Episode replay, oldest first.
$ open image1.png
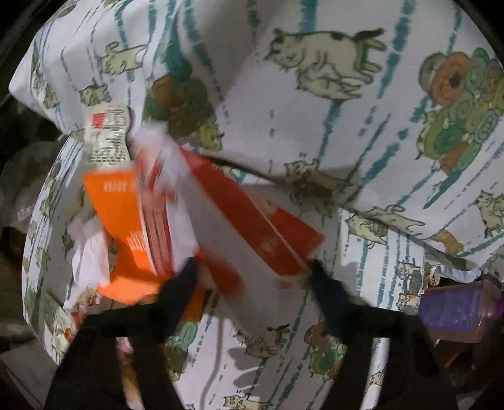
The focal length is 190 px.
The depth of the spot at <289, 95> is 7 cm.
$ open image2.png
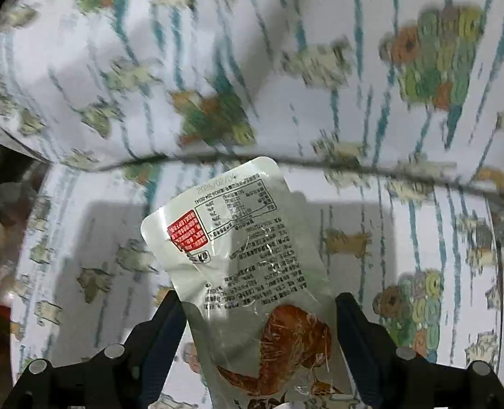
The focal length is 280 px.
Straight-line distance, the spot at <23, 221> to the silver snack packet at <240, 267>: 51 cm.
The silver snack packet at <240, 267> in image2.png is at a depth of 11 cm.
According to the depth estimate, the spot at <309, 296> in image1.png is 15 cm from the camera.
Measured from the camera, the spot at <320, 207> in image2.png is 25 cm away.
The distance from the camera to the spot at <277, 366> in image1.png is 13 cm.
